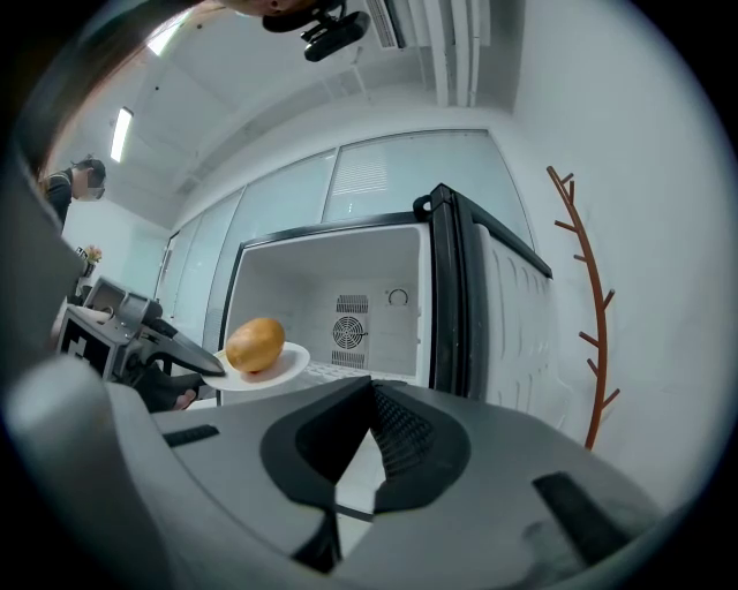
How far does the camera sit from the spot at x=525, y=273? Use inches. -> Around 9.1 in
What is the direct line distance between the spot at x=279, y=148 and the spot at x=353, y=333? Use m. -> Around 2.059 m
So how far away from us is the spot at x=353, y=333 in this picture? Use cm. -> Around 41.3 cm
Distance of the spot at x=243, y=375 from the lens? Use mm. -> Around 175 mm
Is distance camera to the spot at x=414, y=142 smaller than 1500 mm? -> Yes
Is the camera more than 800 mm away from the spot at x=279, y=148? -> Yes
